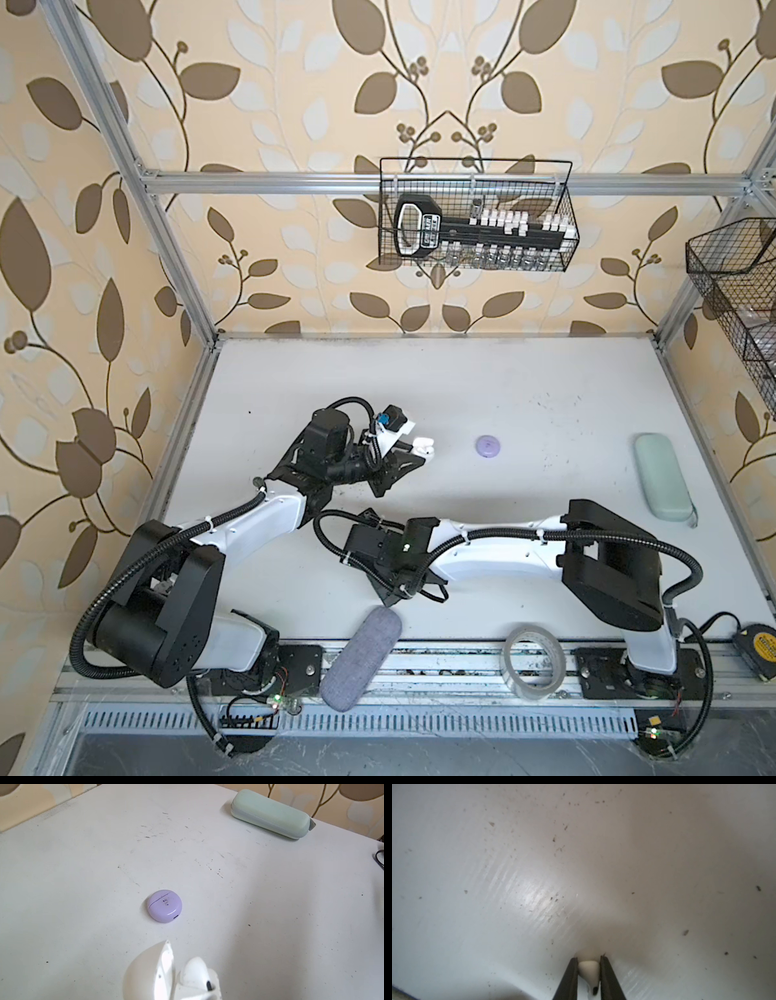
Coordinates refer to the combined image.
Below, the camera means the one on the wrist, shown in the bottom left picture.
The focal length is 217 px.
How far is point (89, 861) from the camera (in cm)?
37.1
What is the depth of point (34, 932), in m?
0.278
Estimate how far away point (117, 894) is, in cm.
33.4
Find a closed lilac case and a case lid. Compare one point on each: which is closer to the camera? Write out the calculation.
Closed lilac case: pixel (165, 907), depth ≈ 30.3 cm
Case lid: pixel (145, 988), depth ≈ 8.2 cm
Comparison: 8.2 < 30.3
Answer: case lid
